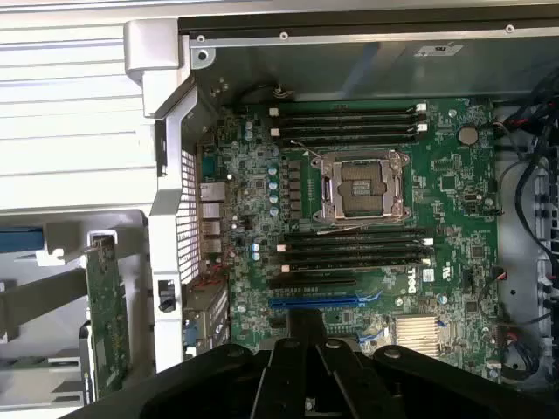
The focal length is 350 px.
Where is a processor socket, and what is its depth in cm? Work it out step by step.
Location: (362, 182)
Endpoints: (321, 189), (402, 186)
Span in pixels = sqrt((402 - 321)**2 + (189 - 186)**2) = 81 px
True span ~ 8.2 cm
Distance = focal length * true span / span in pixels = 350 * 8.2 / 81 = 35.4 cm
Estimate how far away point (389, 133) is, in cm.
35.5
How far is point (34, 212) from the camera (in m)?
0.376
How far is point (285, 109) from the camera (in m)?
0.353
